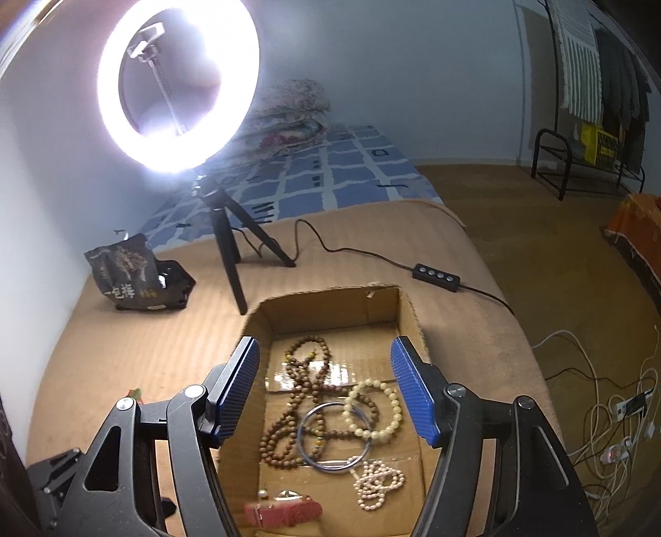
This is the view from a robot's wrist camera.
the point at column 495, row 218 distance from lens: 99.6 cm
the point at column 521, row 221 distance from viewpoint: 95.1 cm
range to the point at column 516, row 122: 121.9 cm
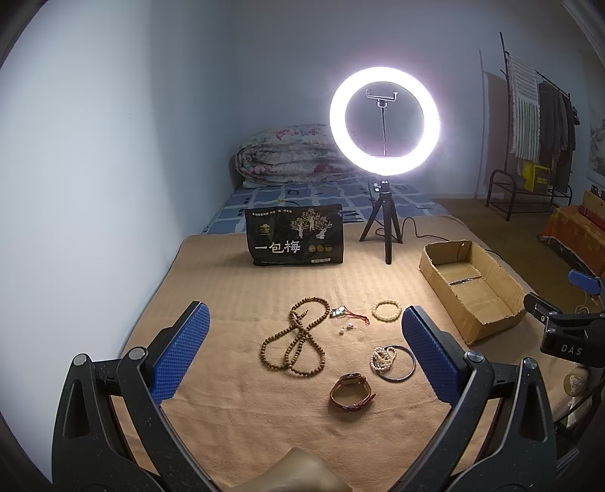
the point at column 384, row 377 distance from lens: 29.7 cm
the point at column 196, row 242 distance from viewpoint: 70.1 cm
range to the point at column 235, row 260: 62.3 cm
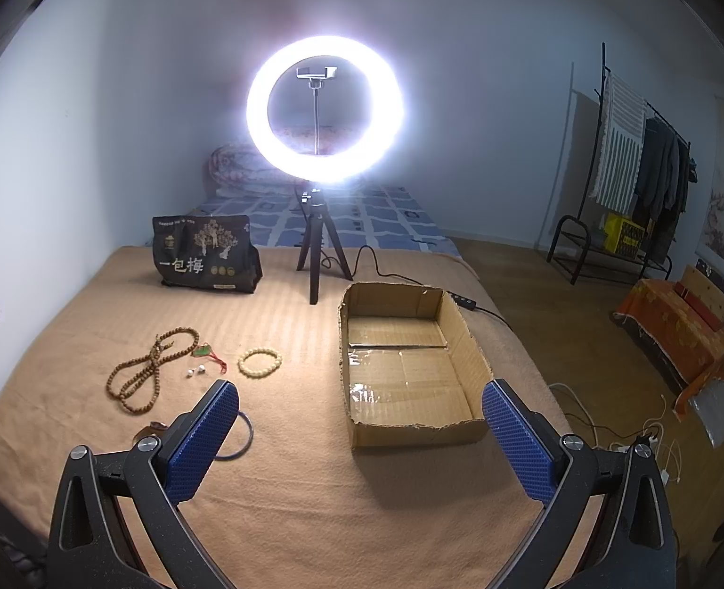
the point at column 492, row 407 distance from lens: 9.6 cm
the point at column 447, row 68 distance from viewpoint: 130.0 cm
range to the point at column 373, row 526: 21.3 cm
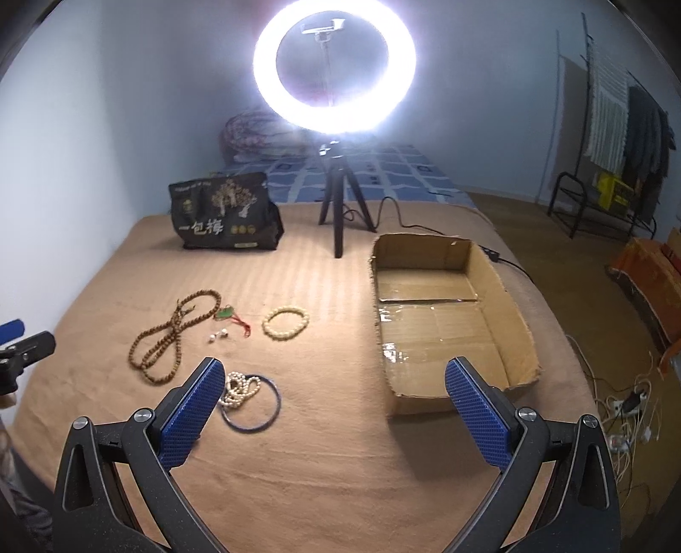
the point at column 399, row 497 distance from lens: 17.6 cm
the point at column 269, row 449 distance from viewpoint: 21.7 cm
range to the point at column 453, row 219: 58.3 cm
